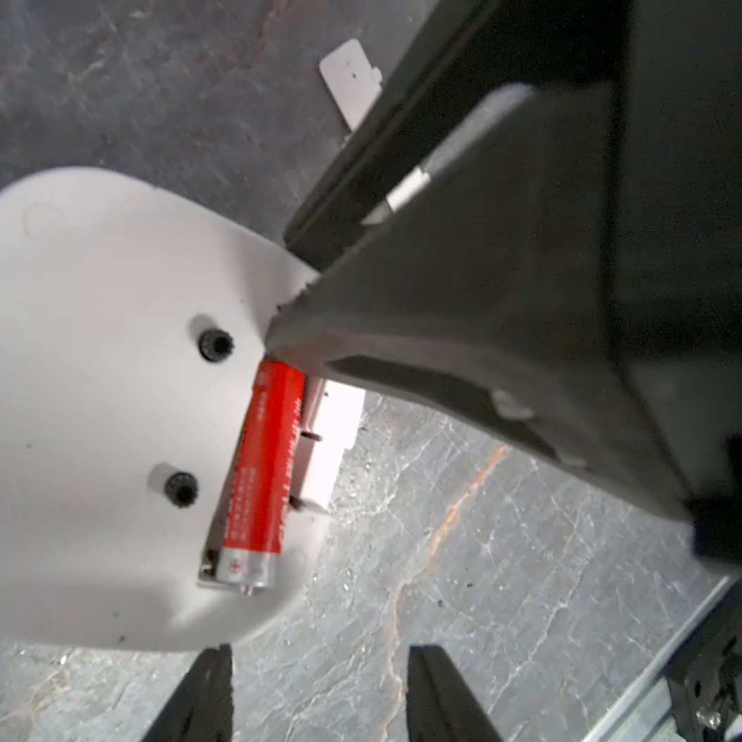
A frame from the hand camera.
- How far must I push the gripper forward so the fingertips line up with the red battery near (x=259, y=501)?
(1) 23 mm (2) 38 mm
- 1
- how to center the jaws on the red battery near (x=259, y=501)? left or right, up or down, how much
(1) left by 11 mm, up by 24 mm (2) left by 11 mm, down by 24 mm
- 1
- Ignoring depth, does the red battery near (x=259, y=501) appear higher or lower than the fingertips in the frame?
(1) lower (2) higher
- 2
